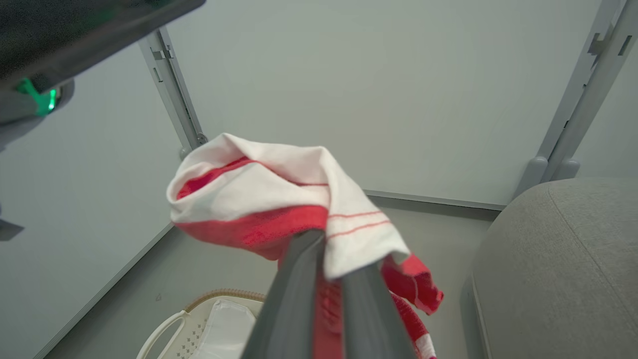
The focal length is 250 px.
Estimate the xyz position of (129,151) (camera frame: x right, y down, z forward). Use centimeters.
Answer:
(-43.9, -6.3, 55.6)

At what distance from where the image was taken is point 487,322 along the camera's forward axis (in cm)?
37.3

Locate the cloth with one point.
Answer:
(279, 194)

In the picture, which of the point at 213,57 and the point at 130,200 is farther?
the point at 213,57

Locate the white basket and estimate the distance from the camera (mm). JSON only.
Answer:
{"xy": [199, 319], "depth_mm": 428}

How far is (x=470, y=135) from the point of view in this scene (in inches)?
22.82

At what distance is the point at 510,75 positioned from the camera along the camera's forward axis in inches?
19.32

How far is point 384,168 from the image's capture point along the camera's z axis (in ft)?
2.29

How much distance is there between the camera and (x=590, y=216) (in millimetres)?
274

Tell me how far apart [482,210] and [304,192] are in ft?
2.73

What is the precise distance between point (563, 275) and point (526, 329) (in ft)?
0.26

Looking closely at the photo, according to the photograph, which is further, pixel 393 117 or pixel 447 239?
pixel 447 239

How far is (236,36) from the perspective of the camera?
59.7cm

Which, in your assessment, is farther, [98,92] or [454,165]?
[454,165]

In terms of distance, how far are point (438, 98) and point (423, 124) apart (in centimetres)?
6.8

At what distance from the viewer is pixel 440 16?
469 mm

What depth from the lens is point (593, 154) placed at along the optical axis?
1.714 feet

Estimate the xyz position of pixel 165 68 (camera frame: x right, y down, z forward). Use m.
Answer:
(-0.415, -0.300, 0.649)

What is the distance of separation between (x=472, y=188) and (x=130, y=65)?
2.926 feet
